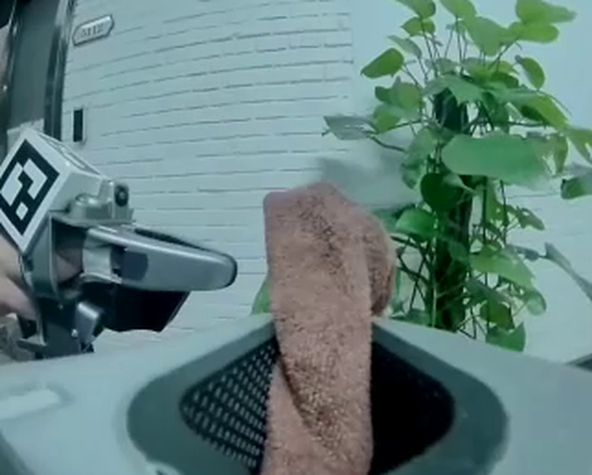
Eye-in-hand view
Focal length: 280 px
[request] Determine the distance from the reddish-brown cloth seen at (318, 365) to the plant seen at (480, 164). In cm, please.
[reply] Close to 32.2 cm.
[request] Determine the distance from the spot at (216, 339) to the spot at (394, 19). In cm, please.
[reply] Close to 111.1 cm.
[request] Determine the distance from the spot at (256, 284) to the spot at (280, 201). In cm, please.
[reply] Close to 100.0 cm.
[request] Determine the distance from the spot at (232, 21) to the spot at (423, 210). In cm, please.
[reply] Close to 97.3 cm.
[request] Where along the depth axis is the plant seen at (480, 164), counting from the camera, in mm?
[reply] 286 mm or so.
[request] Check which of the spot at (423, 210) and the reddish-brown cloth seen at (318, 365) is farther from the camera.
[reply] The spot at (423, 210) lies farther out.
